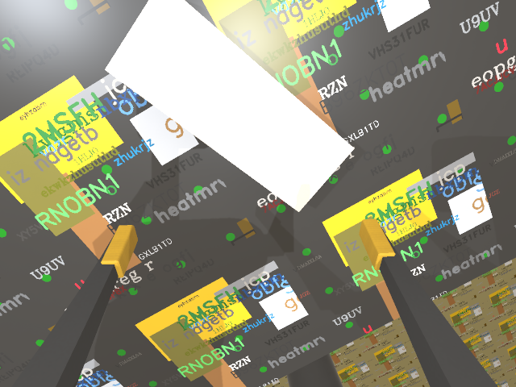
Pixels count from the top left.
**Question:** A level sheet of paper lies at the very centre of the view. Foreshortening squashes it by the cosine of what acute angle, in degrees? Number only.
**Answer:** 21

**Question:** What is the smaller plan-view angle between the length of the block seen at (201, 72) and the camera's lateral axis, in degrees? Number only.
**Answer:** 39

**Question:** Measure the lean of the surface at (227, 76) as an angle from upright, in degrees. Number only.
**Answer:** 90

